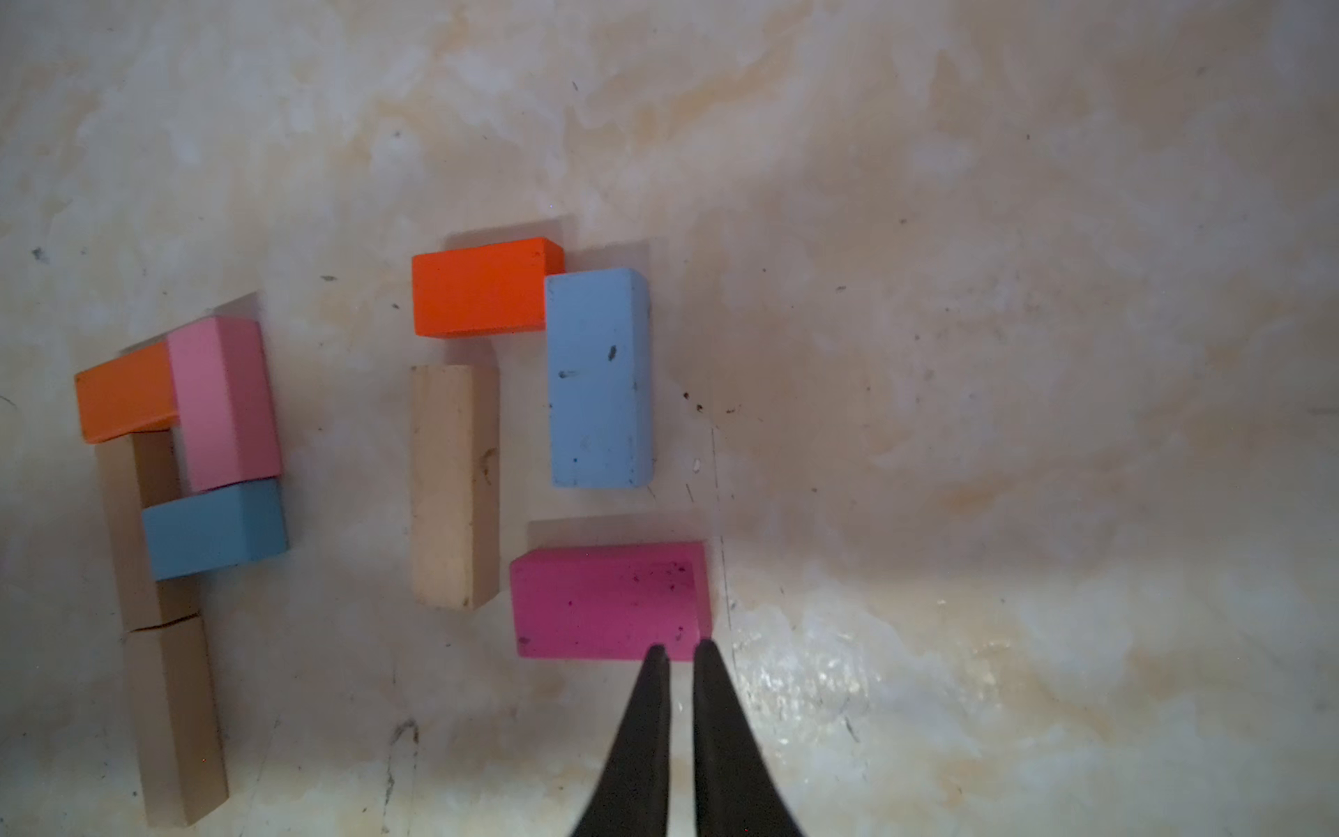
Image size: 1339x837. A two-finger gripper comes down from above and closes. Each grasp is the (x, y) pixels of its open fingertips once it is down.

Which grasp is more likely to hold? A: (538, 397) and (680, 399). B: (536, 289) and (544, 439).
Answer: A

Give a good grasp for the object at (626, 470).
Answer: [[531, 401], [552, 212]]

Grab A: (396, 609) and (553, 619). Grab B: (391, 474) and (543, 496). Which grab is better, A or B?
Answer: B

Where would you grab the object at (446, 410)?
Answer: [[398, 491], [535, 474]]

